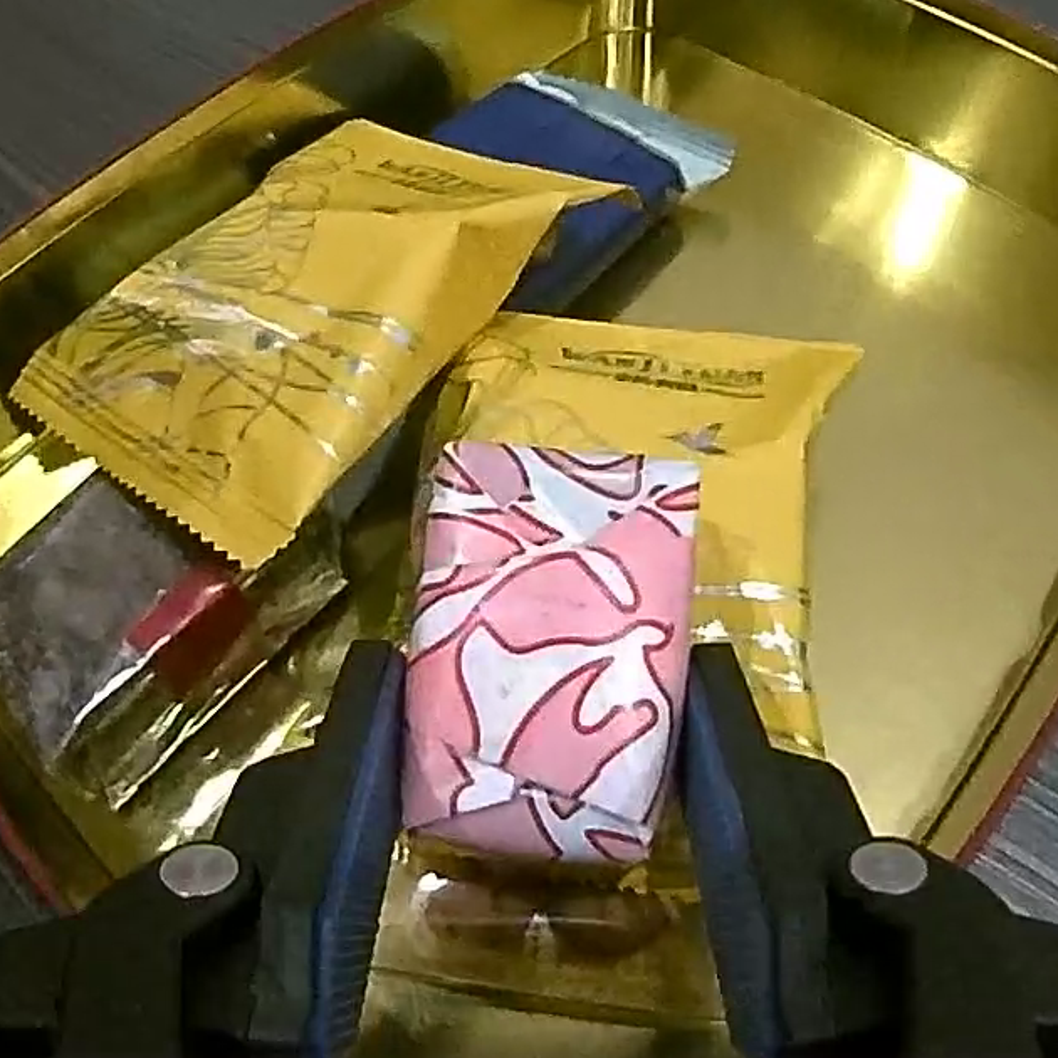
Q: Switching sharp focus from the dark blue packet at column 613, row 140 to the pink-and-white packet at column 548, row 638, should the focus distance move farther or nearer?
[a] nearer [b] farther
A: a
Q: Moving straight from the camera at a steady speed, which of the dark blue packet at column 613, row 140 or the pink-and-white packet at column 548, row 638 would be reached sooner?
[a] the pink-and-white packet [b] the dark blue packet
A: a
